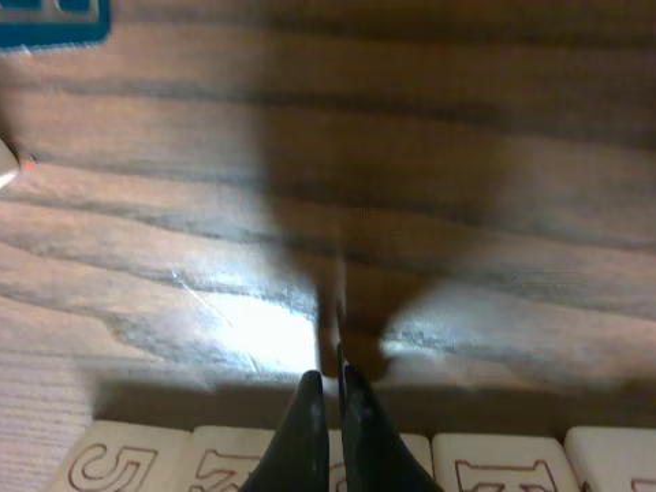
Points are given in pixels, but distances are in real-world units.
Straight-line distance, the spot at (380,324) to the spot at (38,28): 77 mm.
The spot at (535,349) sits 93 mm from the camera.
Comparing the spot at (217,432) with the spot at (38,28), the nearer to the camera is the spot at (38,28).
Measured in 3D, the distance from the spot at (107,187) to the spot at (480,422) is 98 mm.
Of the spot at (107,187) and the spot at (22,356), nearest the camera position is the spot at (107,187).
